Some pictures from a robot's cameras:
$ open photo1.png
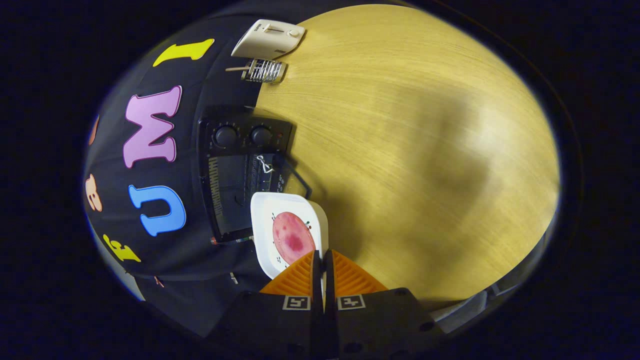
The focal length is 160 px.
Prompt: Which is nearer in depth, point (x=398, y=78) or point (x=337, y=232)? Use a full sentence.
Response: Of point (x=398, y=78) and point (x=337, y=232), the one in front from the camera's view is point (x=398, y=78).

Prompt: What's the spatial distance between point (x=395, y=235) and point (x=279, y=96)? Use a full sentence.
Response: The vector from point (x=395, y=235) to point (x=279, y=96) has a length of 41.3 centimeters.

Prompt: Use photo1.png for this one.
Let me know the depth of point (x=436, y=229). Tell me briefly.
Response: Measured from the camera, point (x=436, y=229) is 16.4 centimeters away.

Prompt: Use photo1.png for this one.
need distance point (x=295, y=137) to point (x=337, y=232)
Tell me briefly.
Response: The distance of point (x=295, y=137) from point (x=337, y=232) is about 22.8 centimeters.

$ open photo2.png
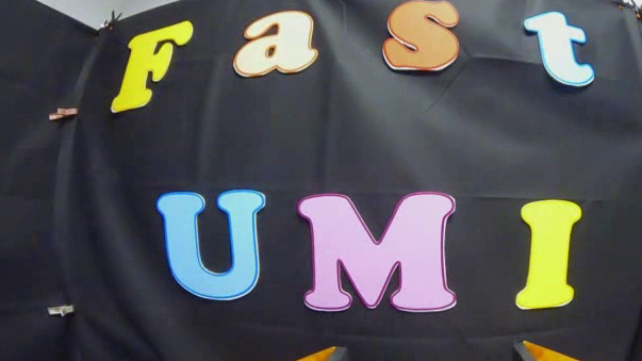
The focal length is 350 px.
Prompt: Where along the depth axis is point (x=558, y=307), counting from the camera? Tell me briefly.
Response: The camera sees point (x=558, y=307) at a depth of 67.3 centimeters.

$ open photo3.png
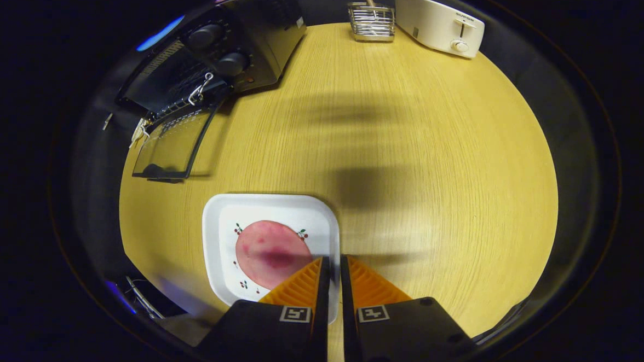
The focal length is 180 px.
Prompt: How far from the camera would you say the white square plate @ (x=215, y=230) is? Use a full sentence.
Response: In camera coordinates, the white square plate @ (x=215, y=230) has a depth of 18.0 centimeters.

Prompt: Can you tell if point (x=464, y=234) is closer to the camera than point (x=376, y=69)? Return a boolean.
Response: true

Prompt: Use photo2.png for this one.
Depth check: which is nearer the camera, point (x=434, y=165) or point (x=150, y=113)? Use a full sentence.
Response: Of point (x=434, y=165) and point (x=150, y=113), the lower depth value goes to point (x=434, y=165).

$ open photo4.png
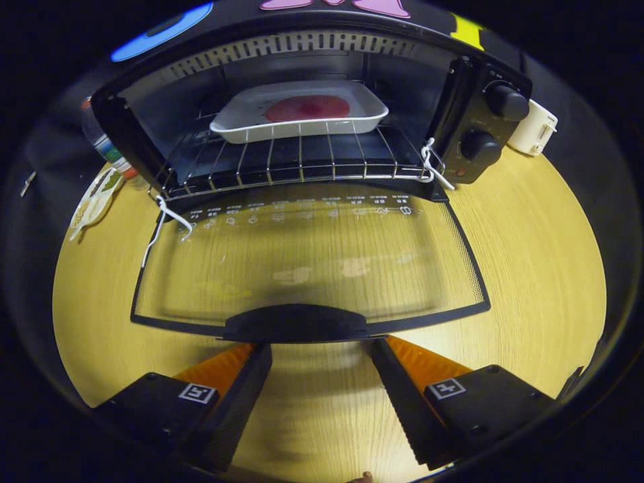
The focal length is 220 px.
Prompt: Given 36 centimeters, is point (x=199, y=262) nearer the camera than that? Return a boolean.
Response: true

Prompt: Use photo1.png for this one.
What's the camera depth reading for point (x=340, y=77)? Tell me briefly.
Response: Along the camera's viewing axis, point (x=340, y=77) is 21.5 centimeters out.

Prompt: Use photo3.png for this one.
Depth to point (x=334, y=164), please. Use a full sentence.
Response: As far as I can tell, point (x=334, y=164) is 17.8 centimeters from the camera.

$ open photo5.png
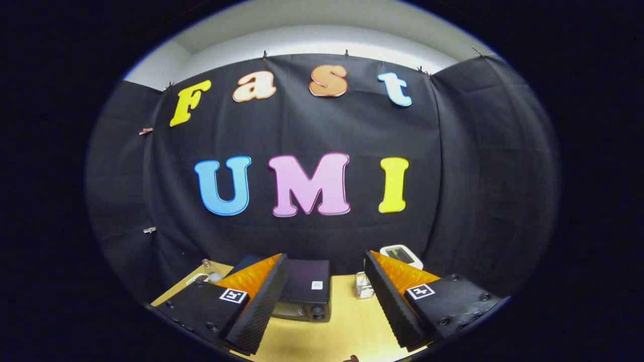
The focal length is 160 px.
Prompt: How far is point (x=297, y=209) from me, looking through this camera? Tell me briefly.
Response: Point (x=297, y=209) has a depth from the camera of 76.0 centimeters.

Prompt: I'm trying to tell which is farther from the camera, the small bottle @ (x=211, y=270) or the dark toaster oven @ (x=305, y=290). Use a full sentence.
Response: Comparing the dark toaster oven @ (x=305, y=290) and the small bottle @ (x=211, y=270), the more distant object is the small bottle.

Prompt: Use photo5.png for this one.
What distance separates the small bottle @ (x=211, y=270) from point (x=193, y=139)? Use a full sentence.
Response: The small bottle @ (x=211, y=270) and point (x=193, y=139) sit about 77.5 centimeters from each other.

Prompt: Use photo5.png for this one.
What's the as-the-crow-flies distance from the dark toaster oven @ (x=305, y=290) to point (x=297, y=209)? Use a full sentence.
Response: The straight-line distance between the dark toaster oven @ (x=305, y=290) and point (x=297, y=209) is 45.8 centimeters.

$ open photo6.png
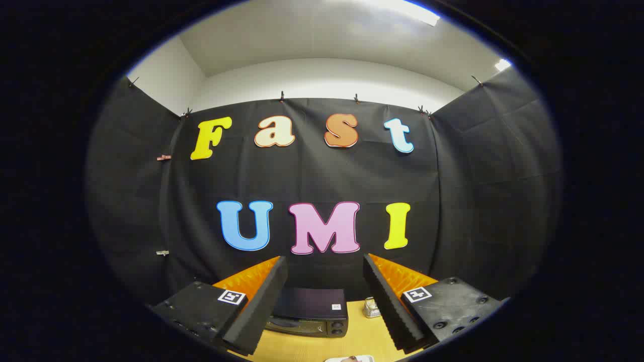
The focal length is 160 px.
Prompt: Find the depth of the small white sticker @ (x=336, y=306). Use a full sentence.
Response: From the lens, the small white sticker @ (x=336, y=306) is about 42.5 centimeters away.

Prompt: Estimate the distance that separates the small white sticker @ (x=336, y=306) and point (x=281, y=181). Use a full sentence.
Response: In the real scene, the small white sticker @ (x=336, y=306) and point (x=281, y=181) are separated by 71.7 centimeters, point to point.

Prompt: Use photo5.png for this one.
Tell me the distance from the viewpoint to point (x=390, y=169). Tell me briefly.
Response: The camera depth at point (x=390, y=169) is 81.0 centimeters.

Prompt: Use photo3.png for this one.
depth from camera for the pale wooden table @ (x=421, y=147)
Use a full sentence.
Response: The camera depth at the pale wooden table @ (x=421, y=147) is 16.3 centimeters.

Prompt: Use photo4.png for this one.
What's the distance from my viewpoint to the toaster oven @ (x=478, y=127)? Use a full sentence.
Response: The toaster oven @ (x=478, y=127) has a depth from the camera of 12.2 centimeters.

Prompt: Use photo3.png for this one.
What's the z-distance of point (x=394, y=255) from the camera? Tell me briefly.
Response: The range from the camera to point (x=394, y=255) is 14.8 centimeters.

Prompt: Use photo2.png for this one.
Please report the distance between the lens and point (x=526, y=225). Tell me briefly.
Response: The camera is separated from point (x=526, y=225) by 73.0 centimeters.

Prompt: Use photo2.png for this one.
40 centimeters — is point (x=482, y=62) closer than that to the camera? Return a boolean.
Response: false

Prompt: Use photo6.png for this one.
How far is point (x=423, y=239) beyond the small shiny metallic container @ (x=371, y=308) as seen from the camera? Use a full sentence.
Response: The front-to-back separation from the small shiny metallic container @ (x=371, y=308) back to point (x=423, y=239) is 35.0 centimeters.

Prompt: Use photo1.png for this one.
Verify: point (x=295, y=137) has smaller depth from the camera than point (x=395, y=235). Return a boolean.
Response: false

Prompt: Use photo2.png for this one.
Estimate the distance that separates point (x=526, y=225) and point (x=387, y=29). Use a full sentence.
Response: The segment joining point (x=526, y=225) and point (x=387, y=29) has a length of 72.0 centimeters.

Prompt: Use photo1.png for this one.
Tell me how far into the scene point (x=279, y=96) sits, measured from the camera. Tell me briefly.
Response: Point (x=279, y=96) is at a depth of 33.4 centimeters.

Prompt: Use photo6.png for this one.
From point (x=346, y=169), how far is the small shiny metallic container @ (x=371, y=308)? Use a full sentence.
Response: From point (x=346, y=169) to the small shiny metallic container @ (x=371, y=308) it is 83.1 centimeters.

